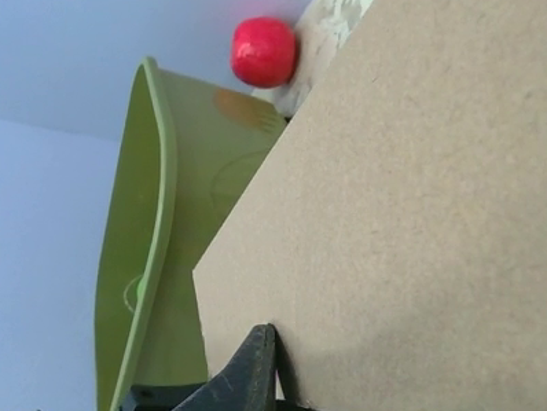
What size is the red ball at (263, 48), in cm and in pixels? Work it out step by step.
Physical span ≈ 7.3 cm
Endpoints: (263, 17), (263, 87)
Apparent span = 87 - 17 = 70 px
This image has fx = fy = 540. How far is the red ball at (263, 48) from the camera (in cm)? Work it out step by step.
Distance = focal length * physical span / apparent span = 540 * 7.3 / 70 = 56.3 cm
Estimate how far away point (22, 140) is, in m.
0.773
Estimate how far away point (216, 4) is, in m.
0.597
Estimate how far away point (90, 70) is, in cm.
68.4
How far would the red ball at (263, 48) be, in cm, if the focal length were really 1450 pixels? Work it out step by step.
Distance = focal length * physical span / apparent span = 1450 * 7.3 / 70 = 151.2 cm
